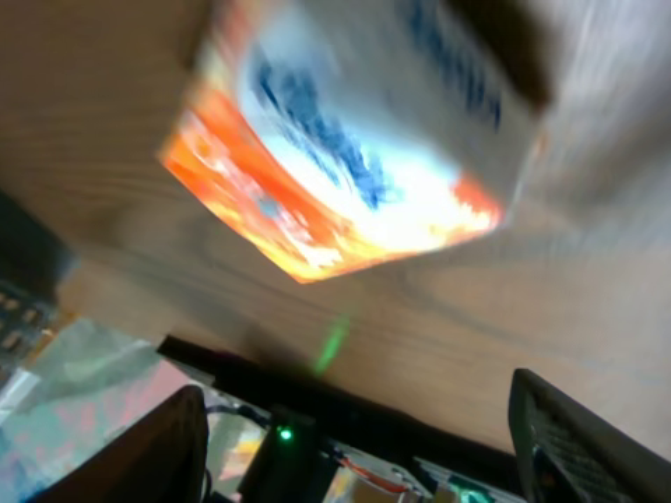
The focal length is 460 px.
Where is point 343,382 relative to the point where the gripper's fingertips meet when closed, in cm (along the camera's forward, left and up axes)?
(20.5, -0.3, -5.2)

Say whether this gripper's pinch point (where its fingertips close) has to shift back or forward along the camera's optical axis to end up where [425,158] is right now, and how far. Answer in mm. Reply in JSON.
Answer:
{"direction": "back", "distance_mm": 28}

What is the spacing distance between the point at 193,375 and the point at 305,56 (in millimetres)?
448

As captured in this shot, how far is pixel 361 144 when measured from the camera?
0.067 meters

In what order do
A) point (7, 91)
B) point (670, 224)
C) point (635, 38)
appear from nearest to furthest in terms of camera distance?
1. point (635, 38)
2. point (670, 224)
3. point (7, 91)

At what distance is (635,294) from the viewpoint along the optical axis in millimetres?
111

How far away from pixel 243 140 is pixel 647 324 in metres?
0.112

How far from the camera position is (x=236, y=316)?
29.4cm

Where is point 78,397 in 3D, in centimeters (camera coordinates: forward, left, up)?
(80.3, 45.1, -25.7)

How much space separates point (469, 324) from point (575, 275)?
52 mm

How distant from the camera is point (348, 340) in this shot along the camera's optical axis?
0.231 m

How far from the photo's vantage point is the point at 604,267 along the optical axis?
109 mm

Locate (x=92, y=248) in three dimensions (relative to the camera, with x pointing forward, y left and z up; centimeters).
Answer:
(32.8, 17.4, 0.3)

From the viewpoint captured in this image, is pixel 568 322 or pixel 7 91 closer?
pixel 568 322

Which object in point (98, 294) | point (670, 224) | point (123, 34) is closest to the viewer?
point (670, 224)

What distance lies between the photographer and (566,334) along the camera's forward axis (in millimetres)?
138

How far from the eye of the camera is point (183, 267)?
0.265 meters

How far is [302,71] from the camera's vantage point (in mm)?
63

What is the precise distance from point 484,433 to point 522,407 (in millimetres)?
185

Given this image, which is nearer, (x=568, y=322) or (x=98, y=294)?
(x=568, y=322)

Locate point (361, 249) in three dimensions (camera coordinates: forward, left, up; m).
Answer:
(0.091, -0.005, 0.000)

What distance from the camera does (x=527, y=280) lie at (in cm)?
12.7

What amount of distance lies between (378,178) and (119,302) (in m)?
0.441

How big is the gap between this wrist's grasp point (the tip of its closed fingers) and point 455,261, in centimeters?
6.2

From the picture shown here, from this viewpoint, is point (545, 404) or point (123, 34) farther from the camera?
point (123, 34)

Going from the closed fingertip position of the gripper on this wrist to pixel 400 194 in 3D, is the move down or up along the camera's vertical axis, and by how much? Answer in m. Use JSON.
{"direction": "up", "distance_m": 0.043}
